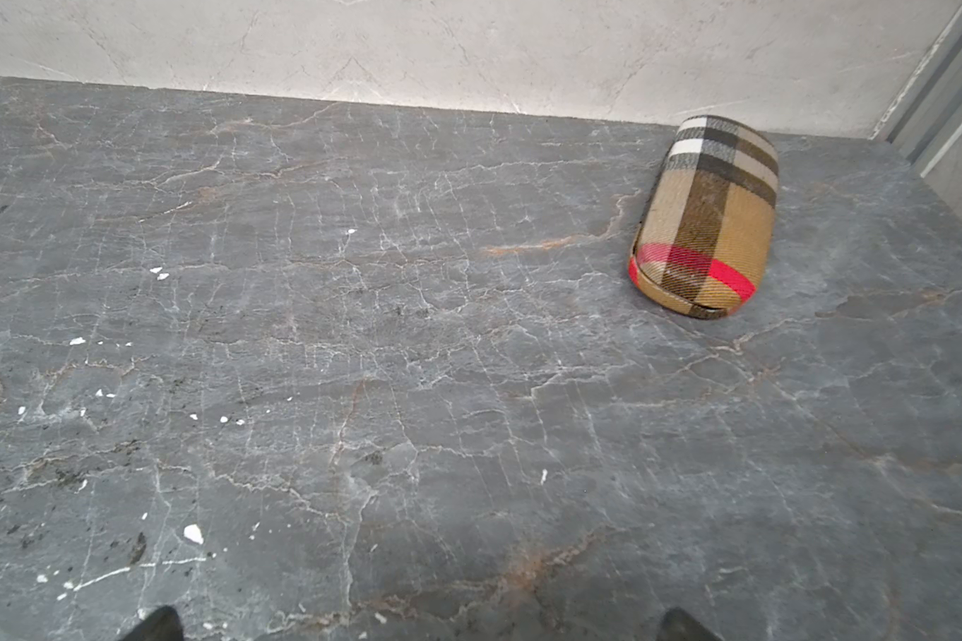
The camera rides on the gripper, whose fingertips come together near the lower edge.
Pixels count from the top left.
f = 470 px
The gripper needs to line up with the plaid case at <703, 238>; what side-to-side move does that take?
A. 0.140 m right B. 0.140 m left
A
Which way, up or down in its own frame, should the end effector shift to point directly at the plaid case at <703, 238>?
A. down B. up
B
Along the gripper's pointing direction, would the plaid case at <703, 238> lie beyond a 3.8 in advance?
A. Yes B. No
A
